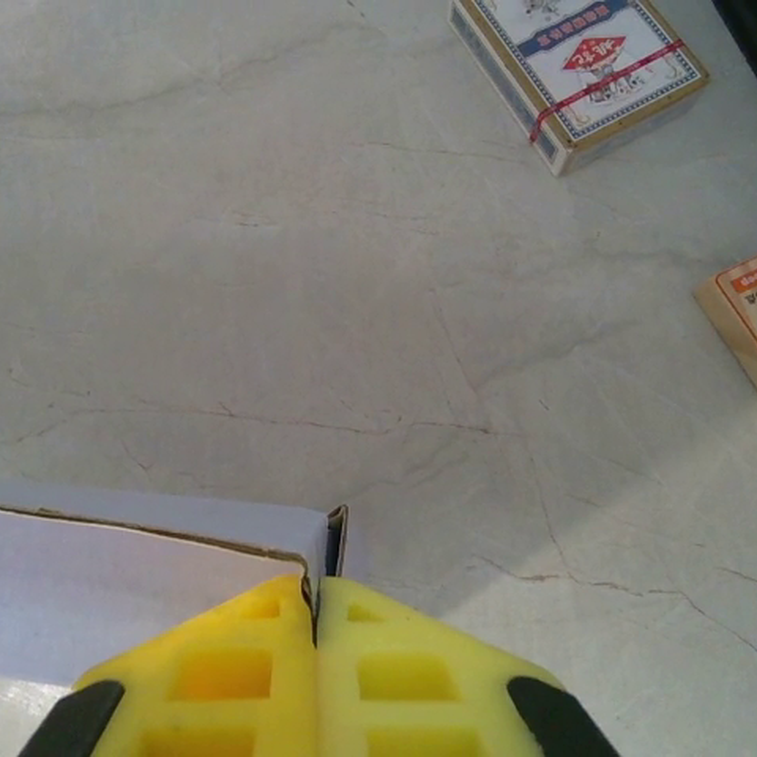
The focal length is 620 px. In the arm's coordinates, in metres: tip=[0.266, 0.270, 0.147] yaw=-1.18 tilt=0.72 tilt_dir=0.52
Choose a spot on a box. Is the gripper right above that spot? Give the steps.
Box: pixel (589, 74)
Going straight down, the gripper lands at: (355, 571)
Gap right in the picture ~ 0.095 m
Gap up in the picture ~ 0.180 m
Picture right, in the arm's axes = (cos(yaw), sin(yaw)) = (cos(-1.18), sin(-1.18)) = (0.381, -0.925)
Picture up, in the arm's axes = (-sin(yaw), cos(yaw)) = (0.925, 0.381)
Move = gap right * picture right + gap up * picture up = 0.095 * (0.381, -0.925) + 0.180 * (0.925, 0.381) = (0.203, -0.019) m
New position = tip + move = (0.266, 0.270) + (0.203, -0.019) = (0.469, 0.251) m
Length of the move = sqrt(0.203**2 + (-0.019)**2) = 0.204 m
Lined up (within 0.02 m)? 0.204 >= 0.02, so no
